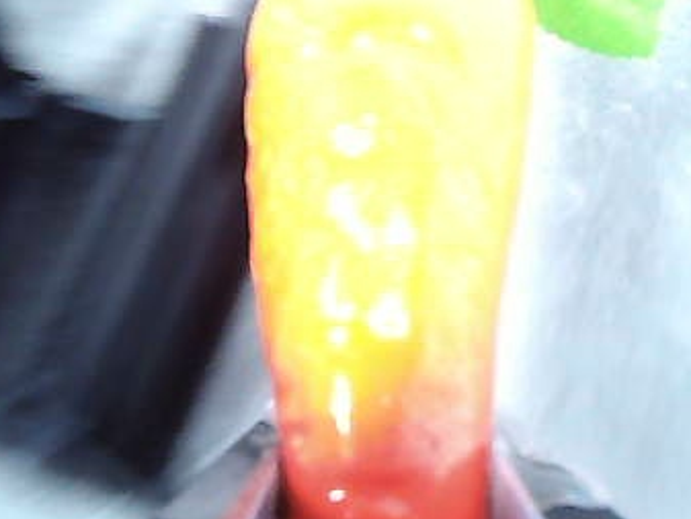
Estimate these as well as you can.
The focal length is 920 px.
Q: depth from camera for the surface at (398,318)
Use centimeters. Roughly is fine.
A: I'd say 10 centimeters.
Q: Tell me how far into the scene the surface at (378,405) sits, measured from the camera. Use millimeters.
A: Around 104 millimeters.
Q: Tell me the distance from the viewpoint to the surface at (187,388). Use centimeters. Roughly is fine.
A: 24 centimeters from the camera.
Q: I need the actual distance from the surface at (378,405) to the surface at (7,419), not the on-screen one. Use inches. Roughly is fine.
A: It comes to 6 inches.
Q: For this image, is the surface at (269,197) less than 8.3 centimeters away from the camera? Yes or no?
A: no
